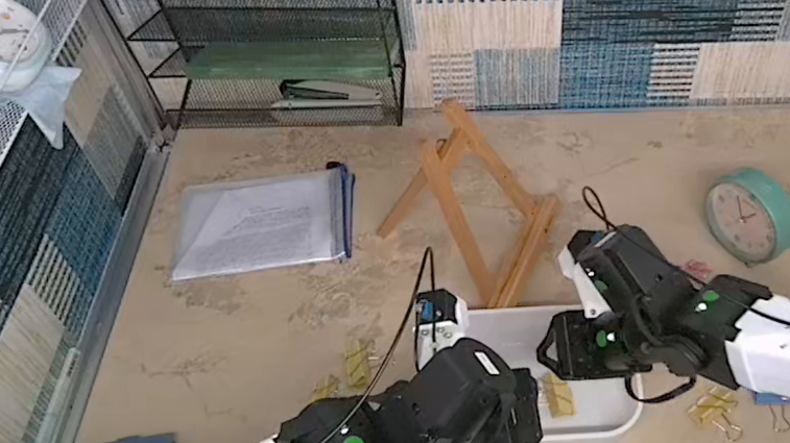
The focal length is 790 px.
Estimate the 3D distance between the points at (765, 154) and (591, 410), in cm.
49.8
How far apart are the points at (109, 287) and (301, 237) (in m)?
0.280
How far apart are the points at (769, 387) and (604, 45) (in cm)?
68.4
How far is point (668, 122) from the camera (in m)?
1.223
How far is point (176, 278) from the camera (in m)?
1.046
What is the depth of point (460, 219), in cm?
91.4
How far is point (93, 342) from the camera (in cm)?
104.0
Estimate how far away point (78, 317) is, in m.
1.047
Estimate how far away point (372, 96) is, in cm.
110.7
